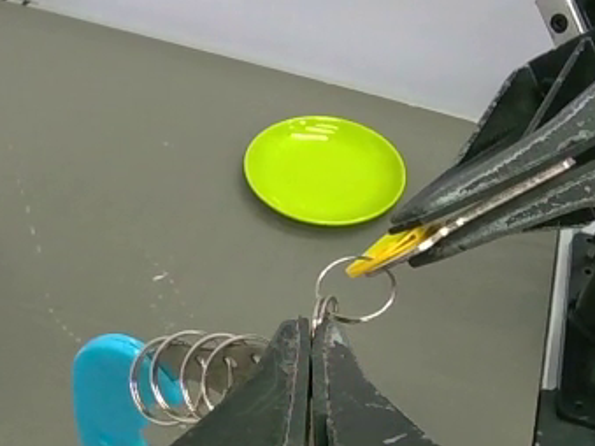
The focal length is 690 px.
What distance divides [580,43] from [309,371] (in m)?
0.13

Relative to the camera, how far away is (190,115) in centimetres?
71.2

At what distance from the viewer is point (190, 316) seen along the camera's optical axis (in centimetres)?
53.3

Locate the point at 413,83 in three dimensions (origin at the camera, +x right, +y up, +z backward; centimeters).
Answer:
(13.5, 16.2, -80.4)

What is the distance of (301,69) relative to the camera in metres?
0.84

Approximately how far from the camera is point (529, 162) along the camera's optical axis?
15.9 cm

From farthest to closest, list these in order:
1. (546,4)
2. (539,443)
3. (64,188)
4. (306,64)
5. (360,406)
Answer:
(306,64) → (64,188) → (539,443) → (546,4) → (360,406)

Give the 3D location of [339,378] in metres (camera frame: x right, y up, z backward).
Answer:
(0.007, -0.024, -0.106)

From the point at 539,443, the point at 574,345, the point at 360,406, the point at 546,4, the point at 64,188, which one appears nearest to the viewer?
the point at 360,406

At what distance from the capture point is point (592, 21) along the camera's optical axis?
20.7cm

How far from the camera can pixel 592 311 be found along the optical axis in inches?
20.24

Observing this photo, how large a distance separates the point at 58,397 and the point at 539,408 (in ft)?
1.14

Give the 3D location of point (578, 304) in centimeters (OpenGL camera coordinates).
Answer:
(22.2, -6.5, -53.5)

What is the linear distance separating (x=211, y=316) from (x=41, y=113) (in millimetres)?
312

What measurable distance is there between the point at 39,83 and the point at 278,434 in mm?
725

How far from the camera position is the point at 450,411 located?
49.0 cm

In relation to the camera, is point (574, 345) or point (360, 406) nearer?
point (360, 406)

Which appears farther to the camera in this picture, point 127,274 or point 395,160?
point 395,160

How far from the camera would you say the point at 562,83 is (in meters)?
0.18

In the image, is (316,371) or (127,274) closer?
(316,371)

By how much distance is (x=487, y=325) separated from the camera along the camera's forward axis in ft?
1.80

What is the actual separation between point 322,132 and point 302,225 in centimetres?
12.3

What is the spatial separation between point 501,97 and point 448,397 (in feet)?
1.13
